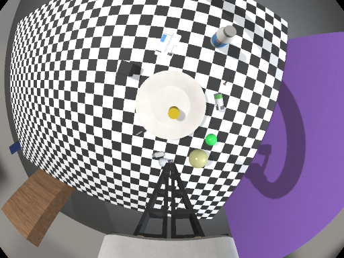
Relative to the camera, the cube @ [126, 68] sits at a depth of 32.5 cm.
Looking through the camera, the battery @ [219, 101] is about 36.5 cm away.
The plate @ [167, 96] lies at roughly 38.8 cm from the camera.
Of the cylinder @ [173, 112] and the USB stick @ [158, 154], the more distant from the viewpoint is the USB stick.
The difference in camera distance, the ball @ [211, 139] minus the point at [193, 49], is 6.6 cm.
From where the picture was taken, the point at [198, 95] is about 37.1 cm away.
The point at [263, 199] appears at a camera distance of 44.4 cm.
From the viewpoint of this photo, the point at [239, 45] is 31.5 cm away.
